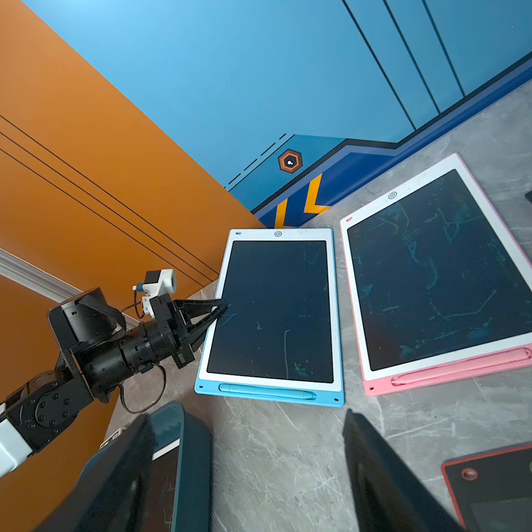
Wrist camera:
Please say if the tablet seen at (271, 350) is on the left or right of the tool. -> Right
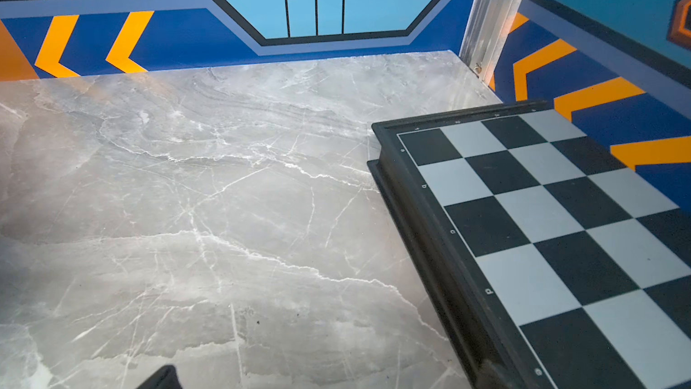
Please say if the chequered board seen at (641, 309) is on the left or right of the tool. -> Right
